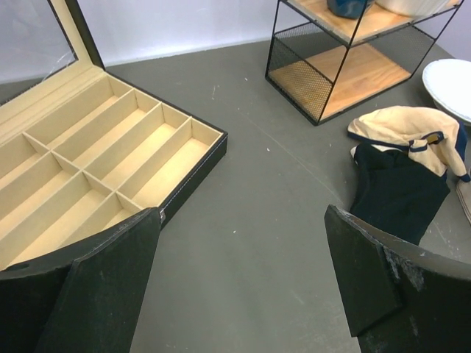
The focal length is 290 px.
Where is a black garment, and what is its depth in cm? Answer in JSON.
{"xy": [399, 198], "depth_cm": 41.8}
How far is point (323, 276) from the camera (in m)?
0.375
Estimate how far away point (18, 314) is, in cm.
5.8
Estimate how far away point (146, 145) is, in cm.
46.1
